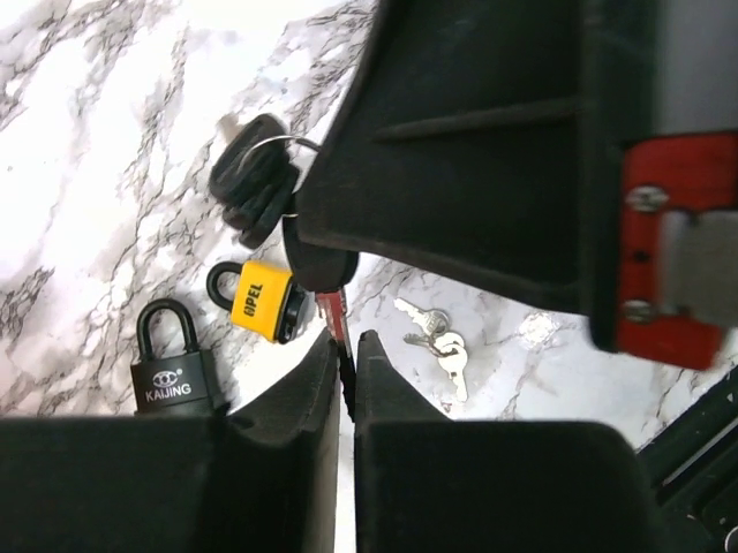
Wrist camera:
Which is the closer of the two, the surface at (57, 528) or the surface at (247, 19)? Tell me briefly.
Looks like the surface at (57, 528).
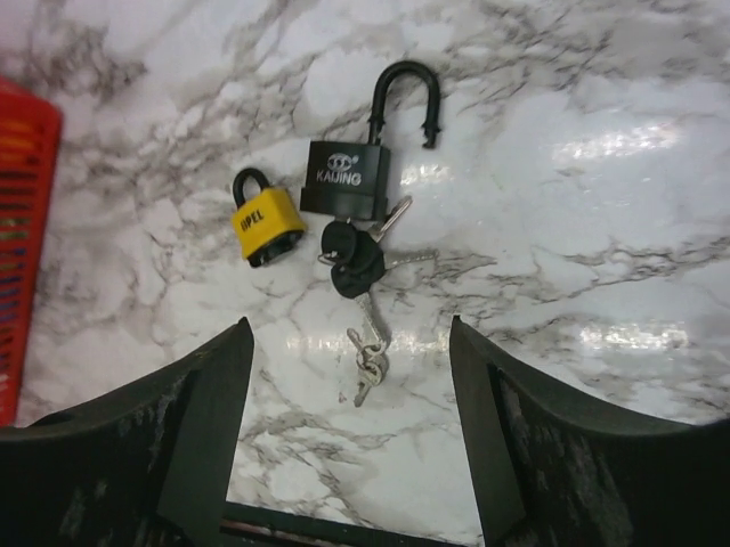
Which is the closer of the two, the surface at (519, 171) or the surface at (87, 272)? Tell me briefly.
Looks like the surface at (519, 171).
